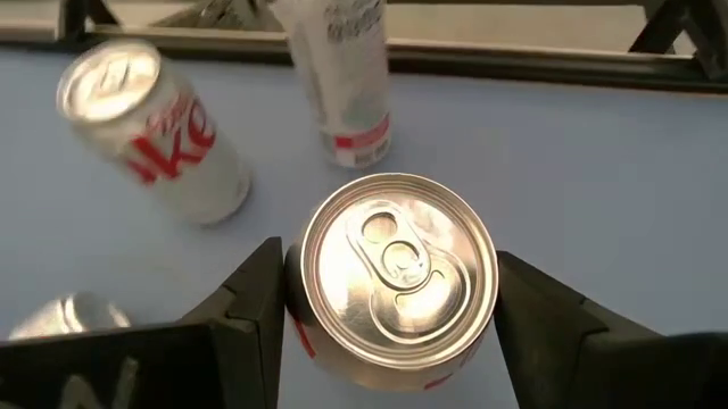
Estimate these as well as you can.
Length of the red-and-white label at <175, 141> (longest side)? In cm, please. Just the number. -> 5.2
What distance separates the red-and-white label at <175, 141> from the camera? In cm, please. Just the number. -> 20.7
How much is the width of the silver cola can at <393, 266>? In cm, please. Just the number. -> 5.3
Does the red-and-white label at <175, 141> stretch wider than 6 centimetres? True or false? -> False.
